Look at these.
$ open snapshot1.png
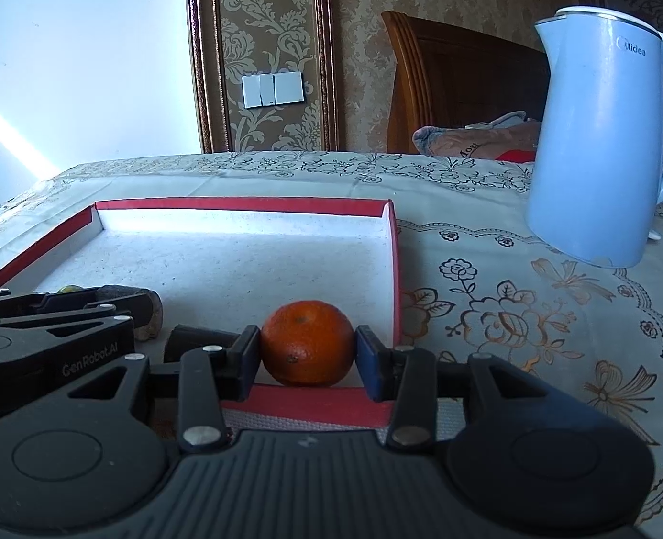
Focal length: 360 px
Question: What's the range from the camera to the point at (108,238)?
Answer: 32.6 cm

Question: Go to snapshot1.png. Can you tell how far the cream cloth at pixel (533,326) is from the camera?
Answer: 20.6 cm

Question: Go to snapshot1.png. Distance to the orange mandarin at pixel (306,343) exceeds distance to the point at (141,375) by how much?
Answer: 5.4 cm

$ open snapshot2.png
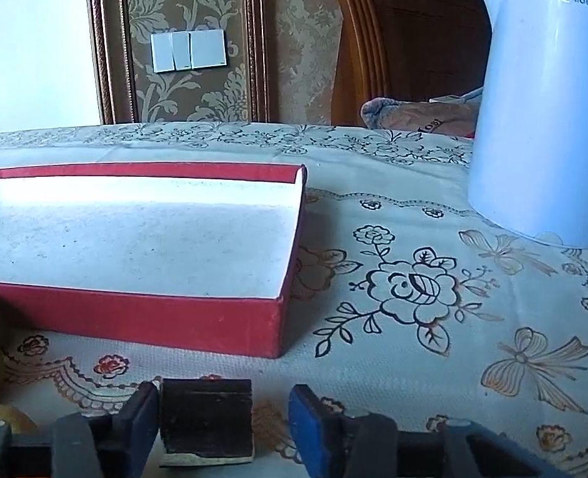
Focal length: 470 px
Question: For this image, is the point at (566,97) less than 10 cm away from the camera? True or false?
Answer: false

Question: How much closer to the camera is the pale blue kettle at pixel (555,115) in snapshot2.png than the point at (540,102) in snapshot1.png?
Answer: 113.2 cm

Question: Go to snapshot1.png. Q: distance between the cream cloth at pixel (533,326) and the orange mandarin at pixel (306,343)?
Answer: 16.3 cm

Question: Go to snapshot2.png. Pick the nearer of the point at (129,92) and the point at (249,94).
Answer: the point at (129,92)

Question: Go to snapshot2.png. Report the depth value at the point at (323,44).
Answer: 123.2 cm

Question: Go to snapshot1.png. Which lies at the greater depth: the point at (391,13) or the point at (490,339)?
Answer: the point at (391,13)

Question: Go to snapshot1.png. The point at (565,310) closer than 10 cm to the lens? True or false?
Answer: false

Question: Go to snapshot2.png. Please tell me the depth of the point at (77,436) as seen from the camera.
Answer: 7.5 cm

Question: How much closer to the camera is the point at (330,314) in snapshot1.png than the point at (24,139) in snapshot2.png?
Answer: 52.3 cm

